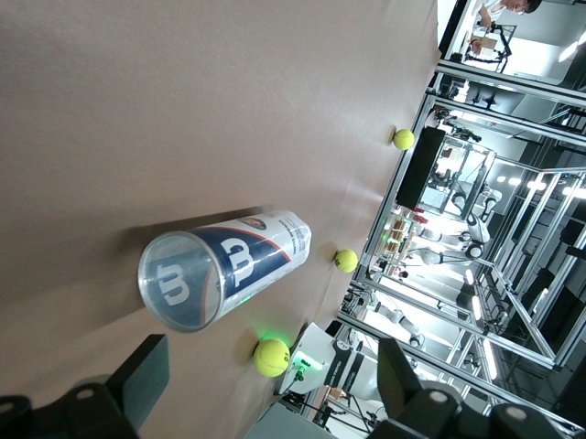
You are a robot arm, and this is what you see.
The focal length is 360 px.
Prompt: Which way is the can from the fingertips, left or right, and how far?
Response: 4.2 cm left

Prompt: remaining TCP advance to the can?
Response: 9.6 cm

